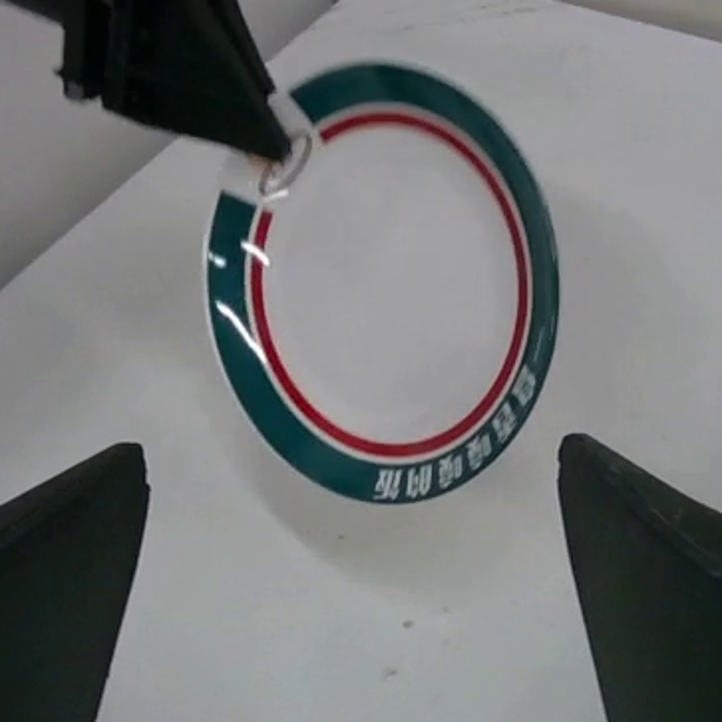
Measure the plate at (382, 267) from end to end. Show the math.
Physical size ≈ 18.9 cm
Endpoints: (381, 64), (381, 502)
Size in pixels = 502 − 64 = 438 px
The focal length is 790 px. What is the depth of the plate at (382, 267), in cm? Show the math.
Distance = focal length × physical size / size in pixels = 790 × 18.9 / 438 = 34.1 cm
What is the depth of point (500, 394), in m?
0.31
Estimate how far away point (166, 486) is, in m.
0.55
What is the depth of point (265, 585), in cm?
47.9
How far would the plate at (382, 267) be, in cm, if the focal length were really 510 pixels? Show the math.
Distance = focal length × physical size / size in pixels = 510 × 18.9 / 438 = 22.0 cm
